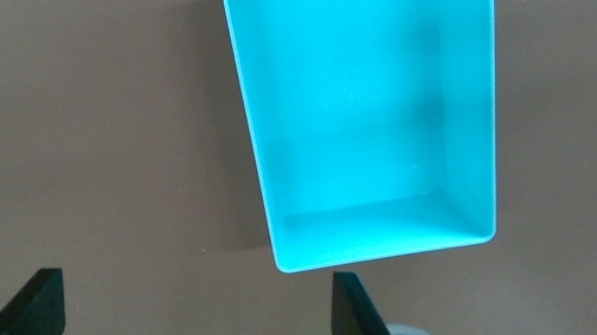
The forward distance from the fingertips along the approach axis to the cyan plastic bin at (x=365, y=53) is 14.9 inches.
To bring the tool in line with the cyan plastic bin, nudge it right.
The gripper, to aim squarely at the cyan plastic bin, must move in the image up.
